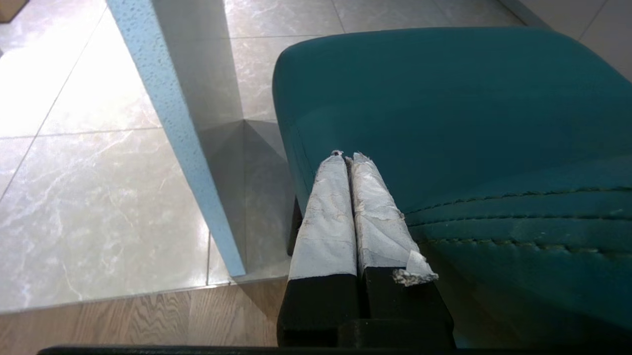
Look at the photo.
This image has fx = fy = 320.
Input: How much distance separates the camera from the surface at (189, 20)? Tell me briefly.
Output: From the viewpoint of this photo, the surface at (189, 20) is 45.0cm away.
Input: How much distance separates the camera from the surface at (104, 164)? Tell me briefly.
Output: From the viewpoint of this photo, the surface at (104, 164) is 106.7cm away.
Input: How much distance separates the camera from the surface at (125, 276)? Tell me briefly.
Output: From the viewpoint of this photo, the surface at (125, 276) is 83.9cm away.
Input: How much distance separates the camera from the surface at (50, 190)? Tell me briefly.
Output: From the viewpoint of this photo, the surface at (50, 190) is 99.3cm away.
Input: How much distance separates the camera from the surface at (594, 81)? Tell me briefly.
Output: From the viewpoint of this photo, the surface at (594, 81) is 38.6cm away.
